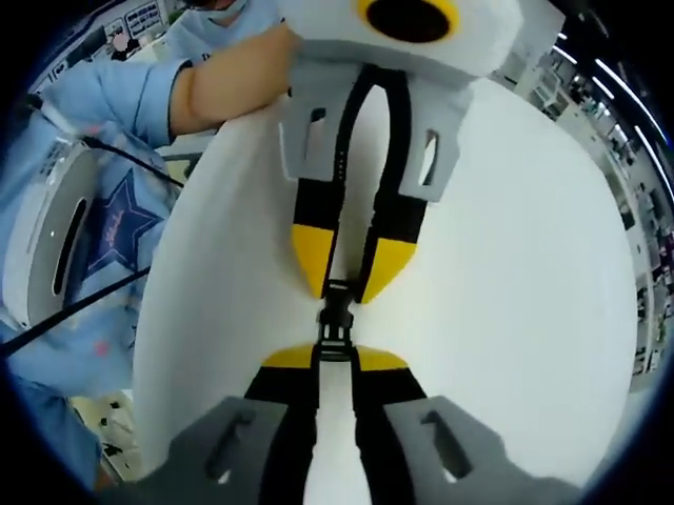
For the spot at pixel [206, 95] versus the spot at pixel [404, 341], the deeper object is the spot at pixel [206, 95].
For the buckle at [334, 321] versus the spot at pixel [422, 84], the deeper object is the buckle at [334, 321].
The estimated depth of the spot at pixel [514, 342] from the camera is 12.5 cm.
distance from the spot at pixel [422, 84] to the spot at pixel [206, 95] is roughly 20.5 cm
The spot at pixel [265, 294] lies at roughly 13.3 cm from the camera.
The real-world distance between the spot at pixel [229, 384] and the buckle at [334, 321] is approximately 8.2 cm.
